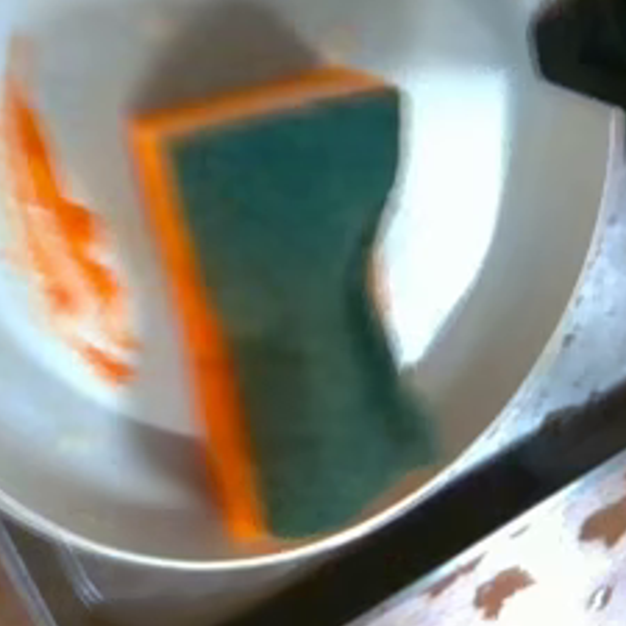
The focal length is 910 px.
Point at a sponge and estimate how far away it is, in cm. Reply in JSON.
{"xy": [268, 162], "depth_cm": 19.0}
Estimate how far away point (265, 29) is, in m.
0.203
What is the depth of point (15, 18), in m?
0.179
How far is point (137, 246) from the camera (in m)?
0.202
